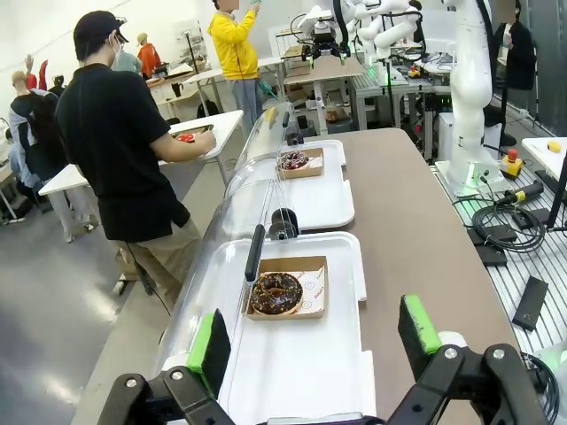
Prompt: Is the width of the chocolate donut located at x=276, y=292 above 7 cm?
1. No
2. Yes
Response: 2. Yes

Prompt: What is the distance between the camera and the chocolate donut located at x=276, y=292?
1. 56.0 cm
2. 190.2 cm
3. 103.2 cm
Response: 1. 56.0 cm

